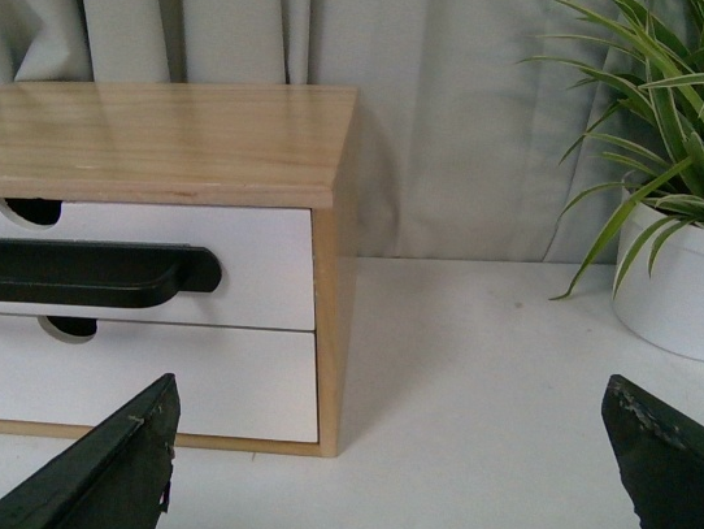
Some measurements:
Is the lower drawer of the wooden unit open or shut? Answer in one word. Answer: Shut
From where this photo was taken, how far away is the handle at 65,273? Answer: 10.6in.
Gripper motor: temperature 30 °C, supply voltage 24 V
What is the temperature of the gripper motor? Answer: The gripper motor temperature is 30 °C.
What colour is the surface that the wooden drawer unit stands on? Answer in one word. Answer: White
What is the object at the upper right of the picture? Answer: It is a plant with long green leaves in a white pot.
